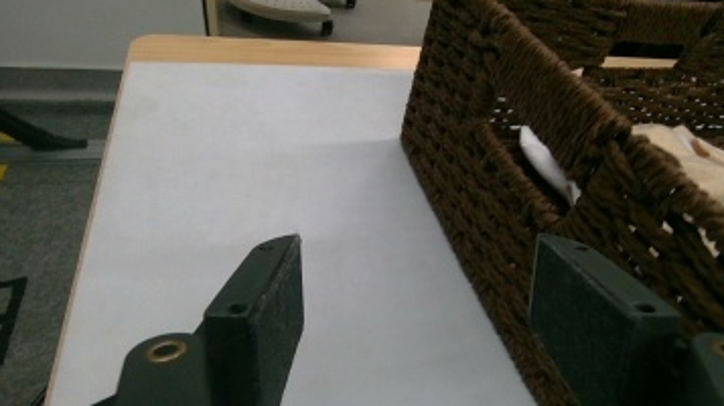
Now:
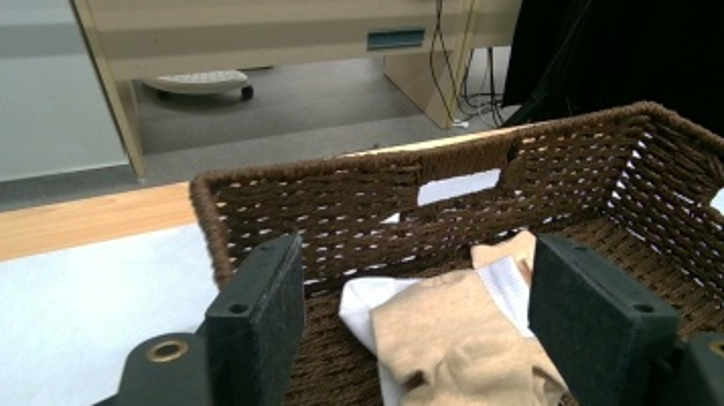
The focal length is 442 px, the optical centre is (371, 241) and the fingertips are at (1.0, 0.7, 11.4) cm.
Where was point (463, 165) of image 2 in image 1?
[661, 27]
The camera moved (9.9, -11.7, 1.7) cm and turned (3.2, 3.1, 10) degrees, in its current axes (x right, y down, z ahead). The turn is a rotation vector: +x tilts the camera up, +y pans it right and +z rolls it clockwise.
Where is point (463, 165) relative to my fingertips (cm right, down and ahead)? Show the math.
In image 1: (661, 27)
Lens distortion: small
With the camera's turn undone = (661, 27) rotated by (-3.2, -3.1, -10) degrees = (584, 21)
Disparity in y = 21 - 165 = -144 px
Pixels from centre = 21 - 241 = -220 px
Depth = (focal length * move down - pixels from centre * move ahead) / disparity = (442 * (-11.7) - (-220) * 1.7) / (-144) = (-5171.4 - (-374)) / (-144) = -4797.4 / (-144) = 33.3 cm
Right of the camera = (x - centre x) * depth / focal length = (463 - 371) * 33.3 / 442 = 6.9 cm
Down from the camera = (y - centre y) * depth / focal length = (165 - 241) * 33.3 / 442 = -5.7 cm
Offset = (right, down, depth) - fingertips = (6.9, -5.7, 33.3) - (1.0, 0.7, 11.4) = (5.9, -6.4, 21.9) cm
Would the fingertips close on that exact spot? no
